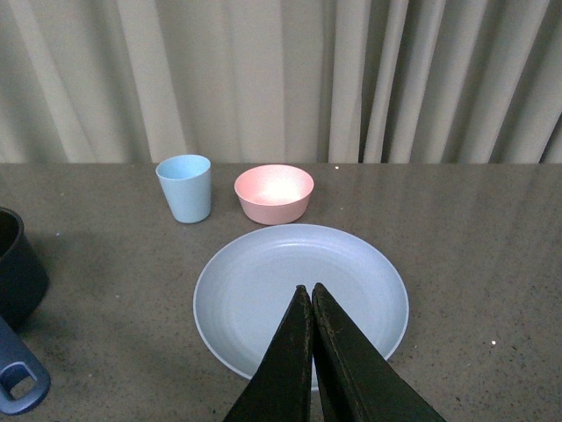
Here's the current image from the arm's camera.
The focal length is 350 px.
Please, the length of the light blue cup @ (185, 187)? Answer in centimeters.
10.5 centimeters.
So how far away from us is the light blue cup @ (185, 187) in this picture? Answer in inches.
19.1 inches.
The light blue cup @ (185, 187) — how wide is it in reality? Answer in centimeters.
6.8 centimeters.
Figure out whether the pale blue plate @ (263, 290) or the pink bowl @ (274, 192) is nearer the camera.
The pale blue plate.
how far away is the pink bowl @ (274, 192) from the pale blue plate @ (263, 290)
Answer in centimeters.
21.9 centimeters.
